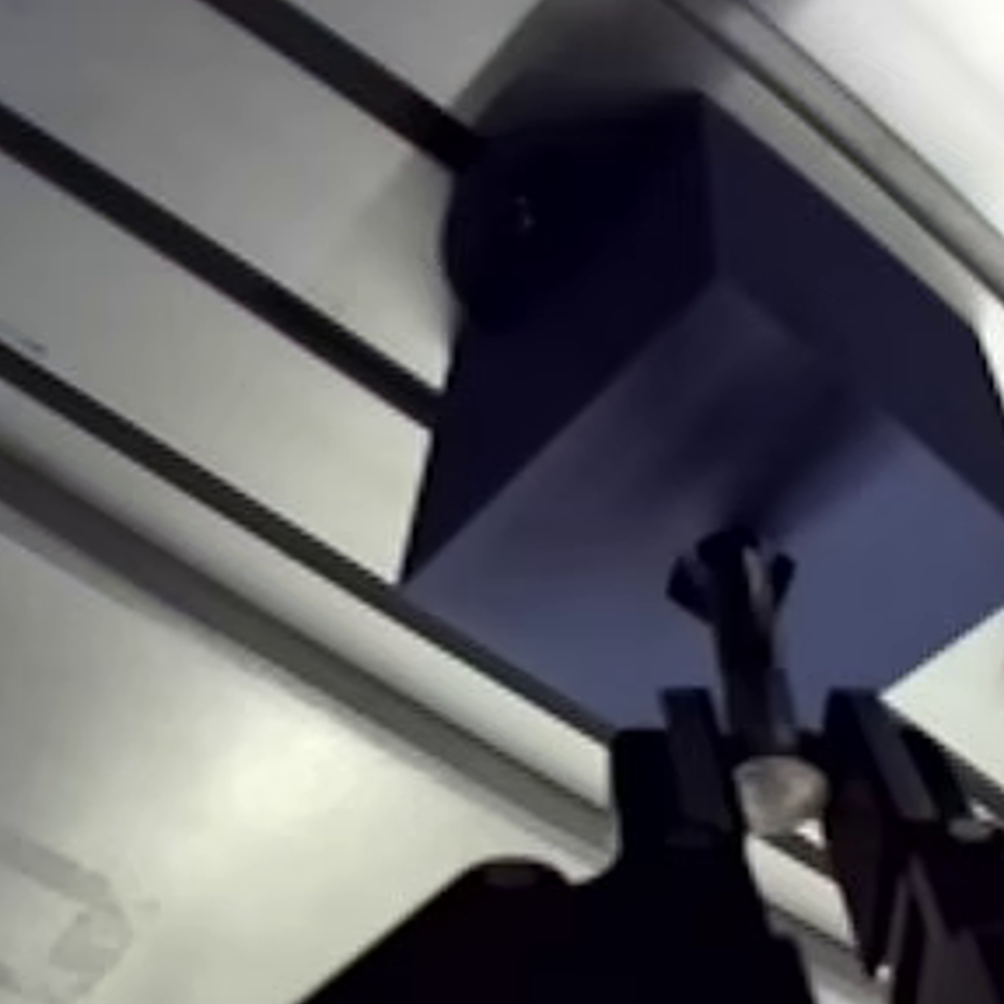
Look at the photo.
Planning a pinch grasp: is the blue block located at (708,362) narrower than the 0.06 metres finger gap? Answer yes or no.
No.
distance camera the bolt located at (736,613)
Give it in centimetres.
Somewhere near 18.7 centimetres.
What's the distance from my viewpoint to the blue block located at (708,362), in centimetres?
Depth: 17.9 centimetres.
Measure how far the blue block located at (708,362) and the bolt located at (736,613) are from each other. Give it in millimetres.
approx 35 millimetres
